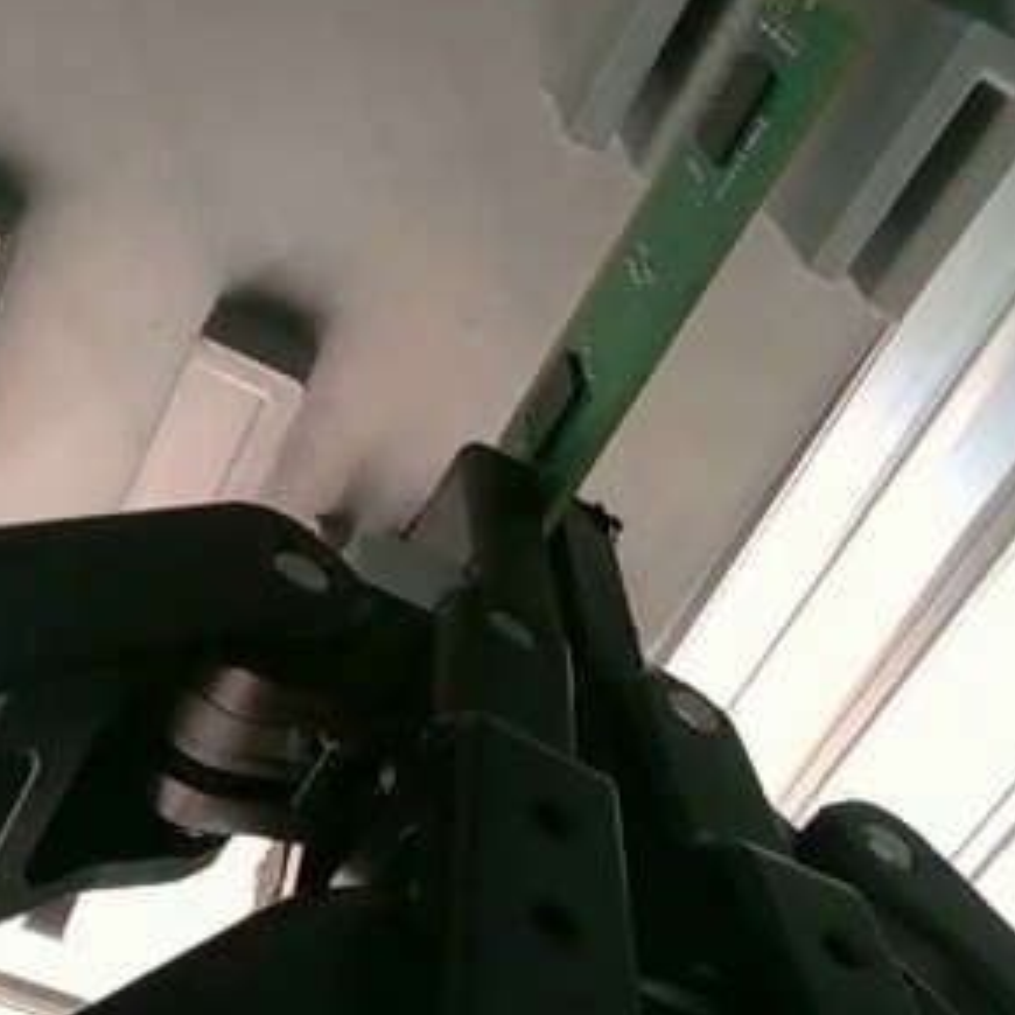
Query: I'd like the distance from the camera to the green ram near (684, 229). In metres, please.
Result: 0.151 metres
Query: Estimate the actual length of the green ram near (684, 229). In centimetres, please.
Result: 5.6 centimetres
